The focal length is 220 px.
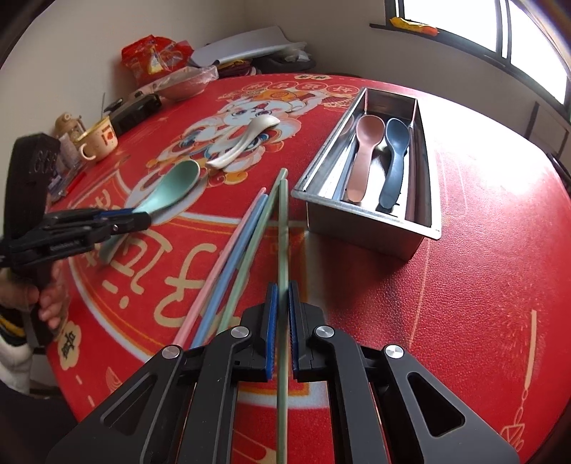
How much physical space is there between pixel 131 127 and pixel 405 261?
0.695 m

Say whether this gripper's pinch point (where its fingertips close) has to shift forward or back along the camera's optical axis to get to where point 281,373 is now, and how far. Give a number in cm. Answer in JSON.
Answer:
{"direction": "back", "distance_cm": 3.6}

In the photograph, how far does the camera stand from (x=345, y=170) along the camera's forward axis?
19.8 cm

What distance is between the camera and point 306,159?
0.744ft

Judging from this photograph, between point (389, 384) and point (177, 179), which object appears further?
point (177, 179)

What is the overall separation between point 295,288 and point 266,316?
0.082 feet

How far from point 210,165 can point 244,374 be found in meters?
0.205

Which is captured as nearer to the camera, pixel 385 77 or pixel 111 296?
pixel 111 296

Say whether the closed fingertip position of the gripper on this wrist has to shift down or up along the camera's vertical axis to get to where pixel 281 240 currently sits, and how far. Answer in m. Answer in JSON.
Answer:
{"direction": "up", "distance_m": 0.034}

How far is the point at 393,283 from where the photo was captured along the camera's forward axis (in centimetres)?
13.3

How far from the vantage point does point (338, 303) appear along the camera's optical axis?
0.432 ft

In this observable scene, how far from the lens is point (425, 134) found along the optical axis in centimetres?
17.1

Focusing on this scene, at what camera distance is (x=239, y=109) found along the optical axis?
1.171 feet

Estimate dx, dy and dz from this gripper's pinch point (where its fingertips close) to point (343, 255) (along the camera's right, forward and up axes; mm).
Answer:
(43, 22, 24)

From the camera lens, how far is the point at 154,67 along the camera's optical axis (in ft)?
1.681

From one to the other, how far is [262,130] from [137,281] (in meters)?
0.229

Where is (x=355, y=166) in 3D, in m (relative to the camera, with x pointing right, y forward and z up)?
(0.065, 0.180, 0.063)

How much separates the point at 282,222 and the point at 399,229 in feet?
0.283

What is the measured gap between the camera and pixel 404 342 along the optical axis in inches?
4.26

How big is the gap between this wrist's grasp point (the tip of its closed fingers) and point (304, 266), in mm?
31

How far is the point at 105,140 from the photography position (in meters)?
0.345

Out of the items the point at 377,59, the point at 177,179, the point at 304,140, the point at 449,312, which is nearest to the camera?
the point at 449,312

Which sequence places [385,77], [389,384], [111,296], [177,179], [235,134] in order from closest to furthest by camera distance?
[389,384] < [111,296] < [177,179] < [235,134] < [385,77]

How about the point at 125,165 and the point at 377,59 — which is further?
the point at 377,59

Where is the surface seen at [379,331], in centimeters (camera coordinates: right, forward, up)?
(6.0, 11.6, -5.7)

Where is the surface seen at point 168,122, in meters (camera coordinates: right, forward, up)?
(-0.252, 0.400, 0.257)

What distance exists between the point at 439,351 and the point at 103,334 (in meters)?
0.258
